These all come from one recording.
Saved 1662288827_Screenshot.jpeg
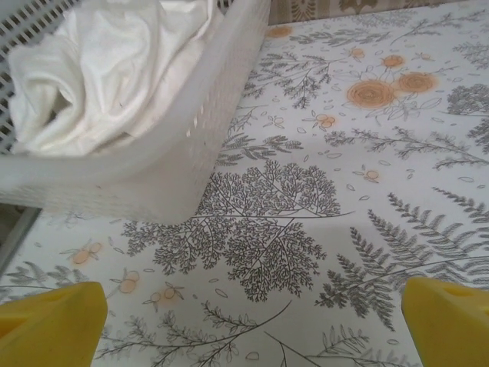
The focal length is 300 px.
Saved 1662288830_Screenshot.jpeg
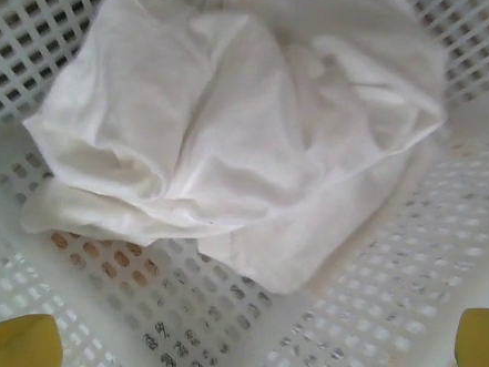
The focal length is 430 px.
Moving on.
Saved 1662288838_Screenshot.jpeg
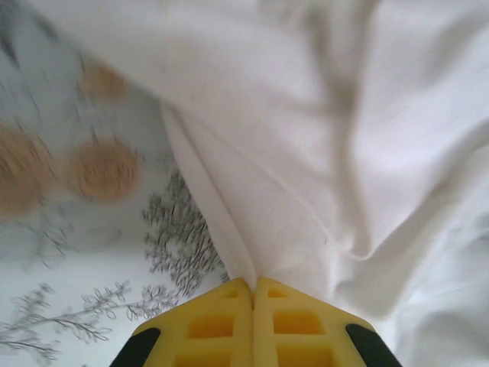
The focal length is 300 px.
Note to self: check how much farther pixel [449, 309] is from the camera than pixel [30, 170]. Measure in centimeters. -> 4.5 cm
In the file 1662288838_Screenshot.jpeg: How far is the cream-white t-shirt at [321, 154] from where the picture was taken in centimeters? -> 14.6 cm
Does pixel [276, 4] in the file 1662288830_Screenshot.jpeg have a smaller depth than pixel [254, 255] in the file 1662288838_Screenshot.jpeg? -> no
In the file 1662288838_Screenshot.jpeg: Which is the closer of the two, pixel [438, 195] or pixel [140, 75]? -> pixel [140, 75]
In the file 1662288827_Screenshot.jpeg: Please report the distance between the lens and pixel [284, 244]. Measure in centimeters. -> 19.2 cm
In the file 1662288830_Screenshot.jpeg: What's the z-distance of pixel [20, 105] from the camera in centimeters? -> 24.5 cm
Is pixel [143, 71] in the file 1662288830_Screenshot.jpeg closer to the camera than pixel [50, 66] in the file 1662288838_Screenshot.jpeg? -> no
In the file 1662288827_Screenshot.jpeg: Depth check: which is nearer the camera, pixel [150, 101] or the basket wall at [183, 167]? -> the basket wall at [183, 167]
